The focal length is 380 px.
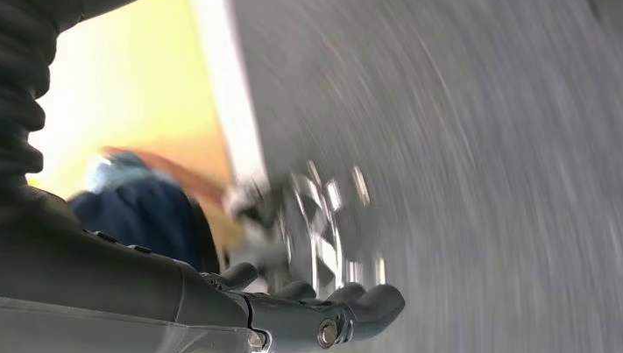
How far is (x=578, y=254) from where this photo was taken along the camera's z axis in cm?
38.9

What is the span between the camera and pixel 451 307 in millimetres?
527

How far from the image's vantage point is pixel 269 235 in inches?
29.04

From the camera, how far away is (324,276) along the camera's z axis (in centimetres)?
73.4

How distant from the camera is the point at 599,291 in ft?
1.23

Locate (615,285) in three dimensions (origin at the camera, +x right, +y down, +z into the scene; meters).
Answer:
(0.290, 0.104, 0.364)

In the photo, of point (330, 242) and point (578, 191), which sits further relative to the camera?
point (330, 242)

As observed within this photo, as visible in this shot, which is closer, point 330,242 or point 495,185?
point 495,185

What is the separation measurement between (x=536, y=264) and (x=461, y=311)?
0.436ft

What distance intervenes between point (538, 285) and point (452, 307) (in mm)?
132

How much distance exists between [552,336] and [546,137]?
219 mm

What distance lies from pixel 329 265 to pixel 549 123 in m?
0.46

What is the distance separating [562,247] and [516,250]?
5.1 cm

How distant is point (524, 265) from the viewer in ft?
1.43

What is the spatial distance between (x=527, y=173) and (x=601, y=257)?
108 millimetres

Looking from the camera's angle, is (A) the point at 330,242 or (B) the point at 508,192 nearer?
(B) the point at 508,192

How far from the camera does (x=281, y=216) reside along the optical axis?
75.8 centimetres

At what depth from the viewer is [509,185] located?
1.470ft

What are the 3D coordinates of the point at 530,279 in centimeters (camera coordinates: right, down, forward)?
(24.9, 11.8, 43.1)

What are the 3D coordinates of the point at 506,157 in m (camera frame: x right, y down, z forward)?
(0.227, -0.022, 0.449)

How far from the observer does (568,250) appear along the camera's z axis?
1.304ft
